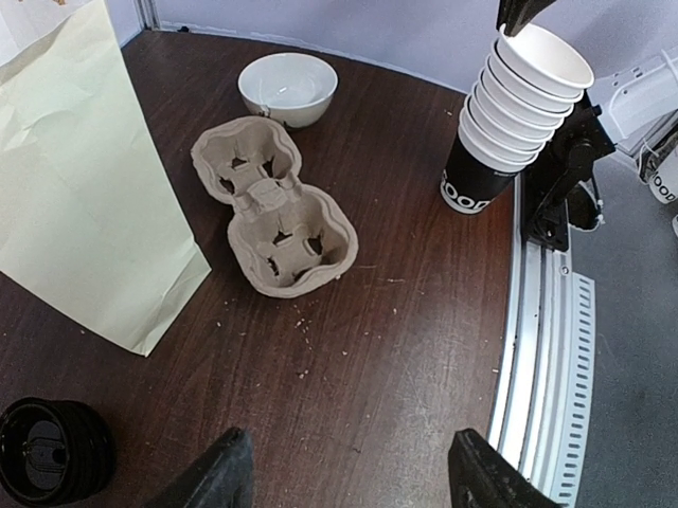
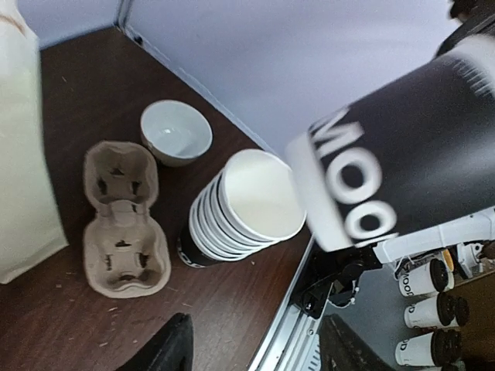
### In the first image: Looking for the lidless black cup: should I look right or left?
left

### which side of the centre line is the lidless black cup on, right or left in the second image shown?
right

